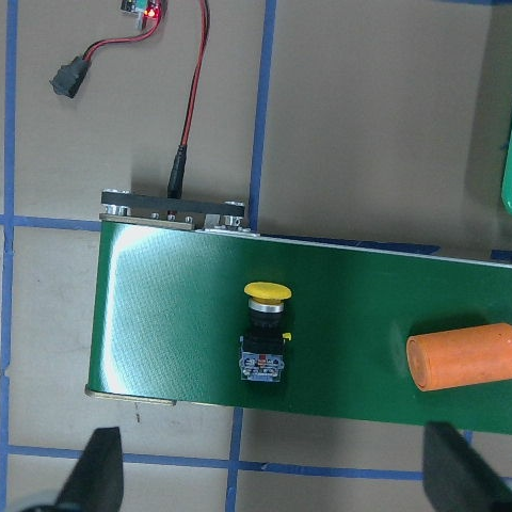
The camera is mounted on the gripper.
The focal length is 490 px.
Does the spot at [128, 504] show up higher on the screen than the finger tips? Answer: no
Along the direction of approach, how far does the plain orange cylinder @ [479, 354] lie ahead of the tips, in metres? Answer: 0.239
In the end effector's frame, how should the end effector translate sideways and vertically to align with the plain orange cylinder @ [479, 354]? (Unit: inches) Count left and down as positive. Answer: -7.4, 1.9
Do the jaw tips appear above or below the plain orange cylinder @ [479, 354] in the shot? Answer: below
